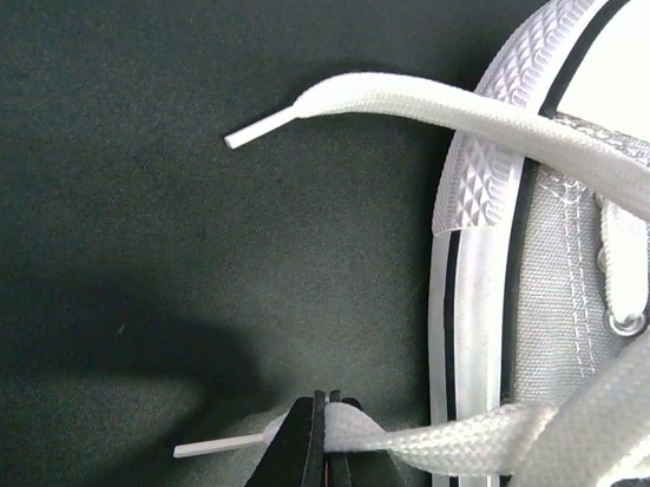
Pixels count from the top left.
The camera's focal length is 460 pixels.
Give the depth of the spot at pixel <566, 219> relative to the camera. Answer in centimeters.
11.5 cm
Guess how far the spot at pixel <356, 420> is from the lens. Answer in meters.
0.076 m
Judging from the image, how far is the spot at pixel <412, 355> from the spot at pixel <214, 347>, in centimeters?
6.0 cm
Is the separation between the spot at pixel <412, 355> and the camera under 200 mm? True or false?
True
